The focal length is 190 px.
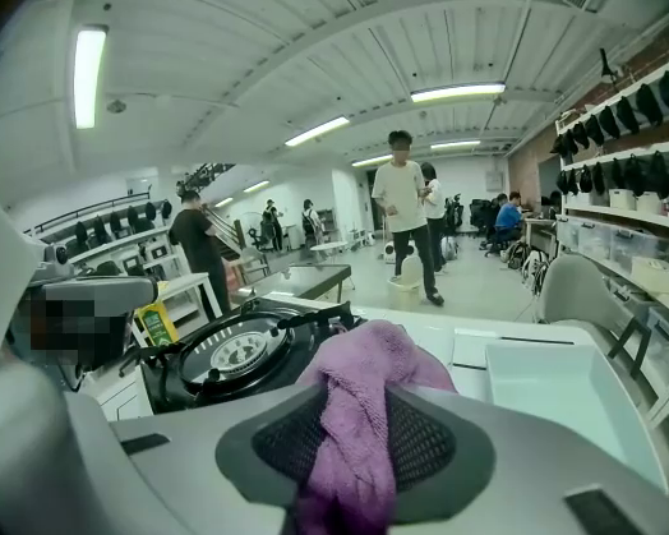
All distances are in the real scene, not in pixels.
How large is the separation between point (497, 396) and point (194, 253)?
233.0cm

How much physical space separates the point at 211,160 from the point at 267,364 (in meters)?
4.72

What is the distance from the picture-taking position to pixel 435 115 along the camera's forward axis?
3.11 meters

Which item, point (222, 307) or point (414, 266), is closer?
point (414, 266)

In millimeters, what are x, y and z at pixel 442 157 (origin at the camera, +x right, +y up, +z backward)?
(3128, 3390, -4919)

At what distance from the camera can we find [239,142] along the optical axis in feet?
11.61

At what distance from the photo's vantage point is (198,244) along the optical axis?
5.870ft

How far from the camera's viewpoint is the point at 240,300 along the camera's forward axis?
3.777ft

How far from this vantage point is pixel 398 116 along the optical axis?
10.747 feet

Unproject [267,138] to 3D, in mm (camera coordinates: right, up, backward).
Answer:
(-1449, 2725, -3689)

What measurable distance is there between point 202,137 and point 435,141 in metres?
5.00

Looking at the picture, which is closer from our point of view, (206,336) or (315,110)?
(206,336)

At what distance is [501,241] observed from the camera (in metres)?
2.87

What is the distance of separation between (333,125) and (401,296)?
9.553 feet

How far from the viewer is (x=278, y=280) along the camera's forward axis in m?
1.35

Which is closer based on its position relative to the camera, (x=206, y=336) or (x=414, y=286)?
(x=206, y=336)

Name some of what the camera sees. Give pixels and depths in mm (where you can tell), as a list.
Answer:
- cloth [350, 415]
- stove [231, 353]: 204 mm

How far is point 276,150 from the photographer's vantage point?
4.39 metres
